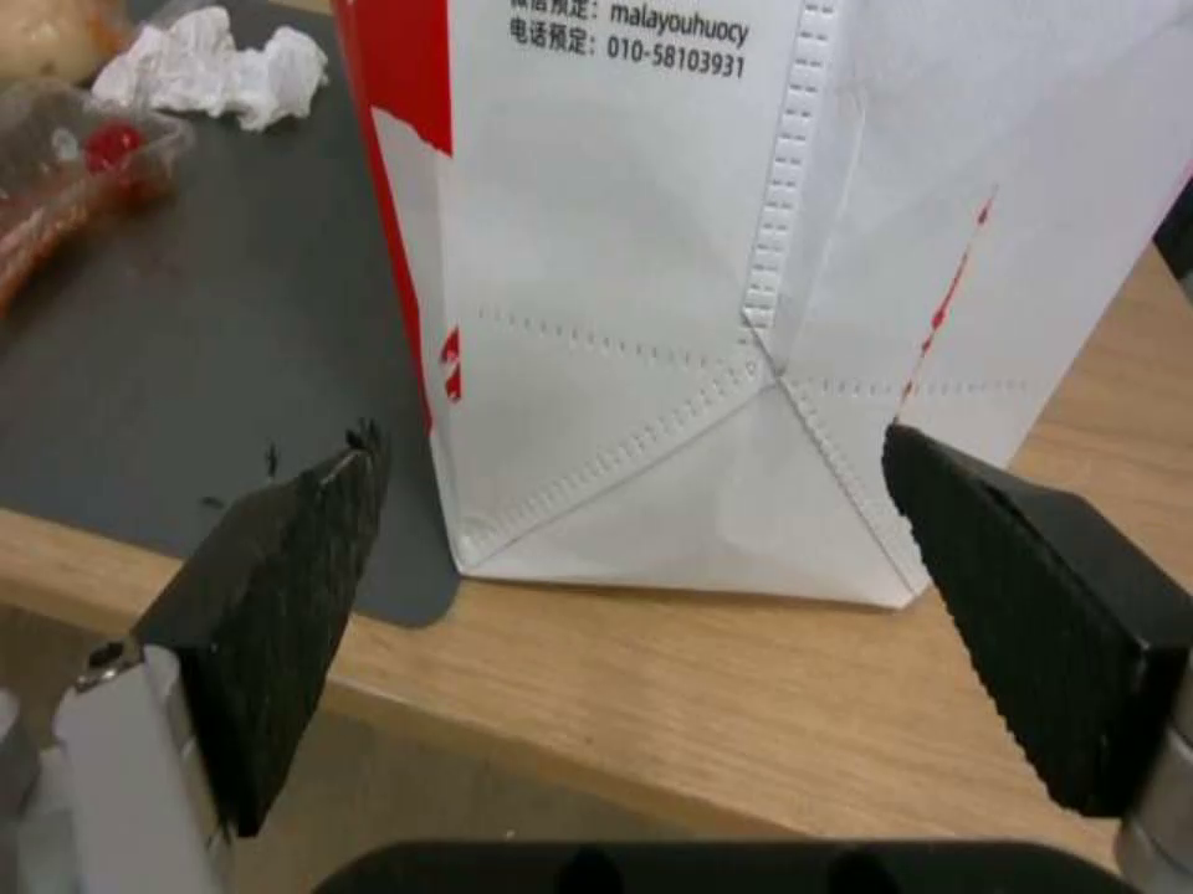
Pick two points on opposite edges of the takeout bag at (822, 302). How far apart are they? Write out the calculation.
Physical span ≈ 22.4 cm
Endpoints: (403, 302), (1106, 302)
Span in the image = 1106 - 403 = 703 px
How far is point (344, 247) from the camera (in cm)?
36.6
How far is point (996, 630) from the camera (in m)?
0.09
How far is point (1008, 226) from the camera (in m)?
0.16
